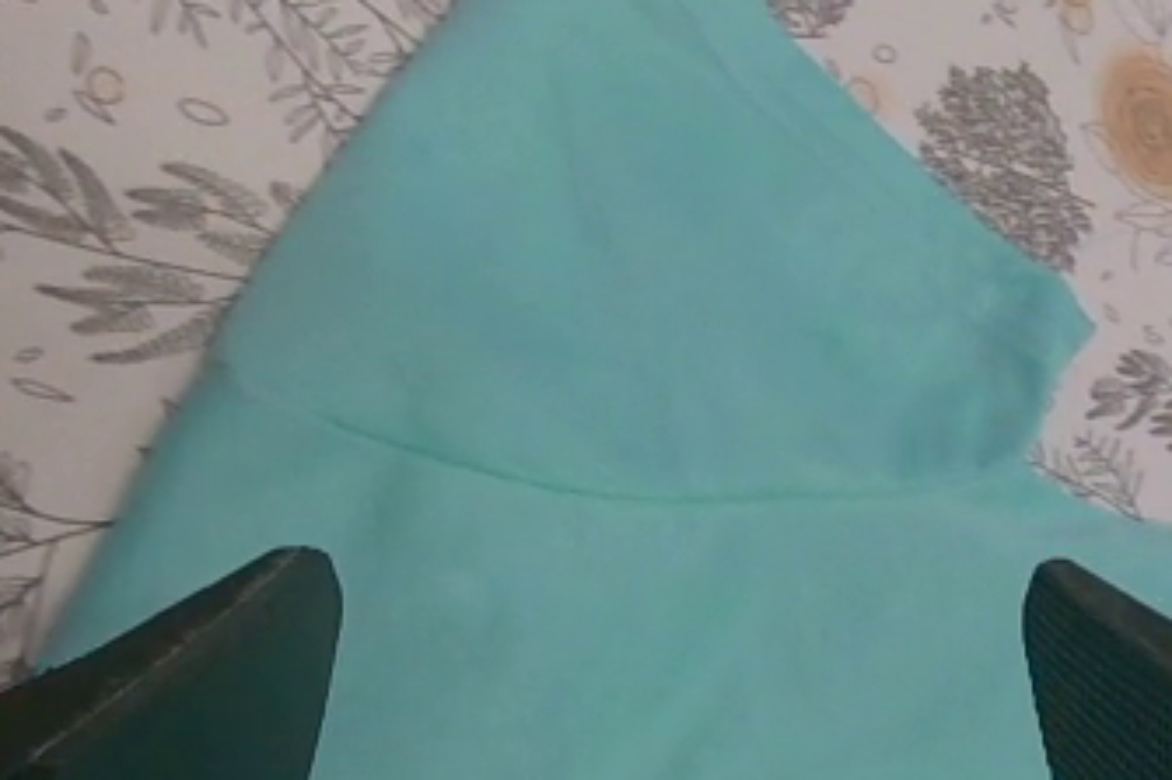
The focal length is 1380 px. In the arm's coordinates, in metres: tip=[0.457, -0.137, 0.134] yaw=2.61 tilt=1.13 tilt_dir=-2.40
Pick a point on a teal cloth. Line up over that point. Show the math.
Teal cloth: pixel (645, 386)
Where the gripper would land: (340, 607)
Error right in the image ≈ 0.060 m
Error up in the image ≈ 0.046 m
Image right, in the arm's axes = (cos(yaw), sin(yaw)) = (cos(2.61), sin(2.61)) = (-0.862, 0.507)
Image up, in the arm's axes = (-sin(yaw), cos(yaw)) = (-0.507, -0.862)
Move = error right · image right + error up · image up = 0.060 · (-0.862, 0.507) + 0.046 · (-0.507, -0.862) = (-0.075, -0.009) m
Target = tip + move = (0.457, -0.137) + (-0.075, -0.009) = (0.382, -0.146) m
Distance to move = √((-0.075)² + (-0.009)²) = 0.076 m
Lined up to begin with (within 0.02 m)? 0.076 ≥ 0.02, so no
